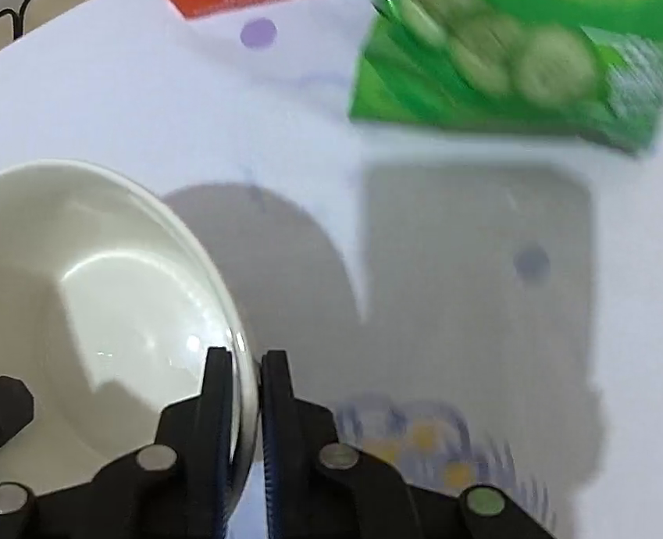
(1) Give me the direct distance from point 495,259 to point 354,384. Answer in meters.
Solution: 0.072
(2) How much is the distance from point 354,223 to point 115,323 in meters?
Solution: 0.096
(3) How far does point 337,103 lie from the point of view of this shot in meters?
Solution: 0.189
